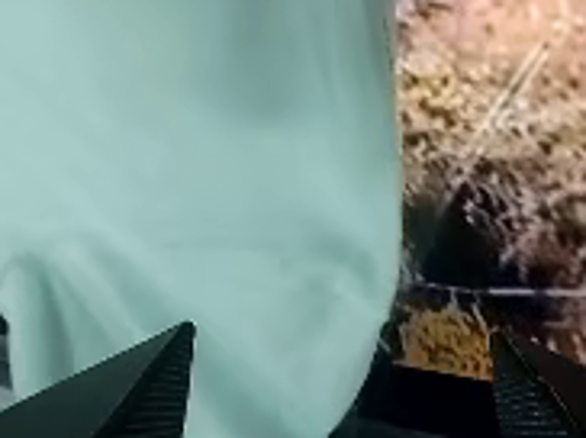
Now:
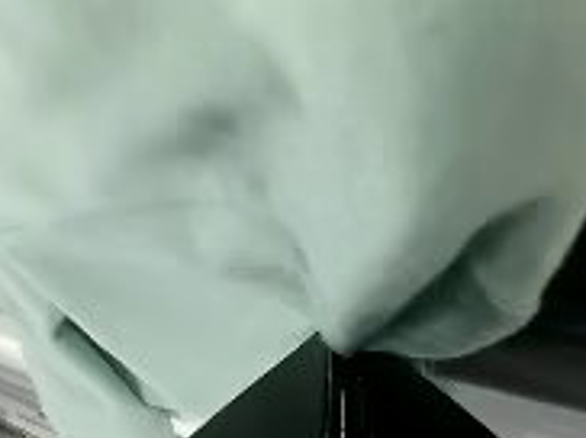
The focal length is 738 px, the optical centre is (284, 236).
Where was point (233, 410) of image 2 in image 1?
on the gripper
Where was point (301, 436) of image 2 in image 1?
on the gripper
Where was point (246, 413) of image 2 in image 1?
on the gripper
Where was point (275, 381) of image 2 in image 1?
on the gripper
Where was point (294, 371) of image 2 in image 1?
on the gripper
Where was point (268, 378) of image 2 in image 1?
on the gripper
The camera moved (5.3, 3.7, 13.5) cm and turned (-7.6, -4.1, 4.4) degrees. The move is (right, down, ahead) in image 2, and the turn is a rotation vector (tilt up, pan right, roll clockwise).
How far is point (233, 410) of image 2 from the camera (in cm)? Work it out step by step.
Same point in image 1: it moves with the camera, so can't triangulate
Depth by eye ≈ 11.6 cm
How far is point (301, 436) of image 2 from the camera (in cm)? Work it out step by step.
Same point in image 1: it moves with the camera, so can't triangulate
Depth by eye ≈ 10.8 cm
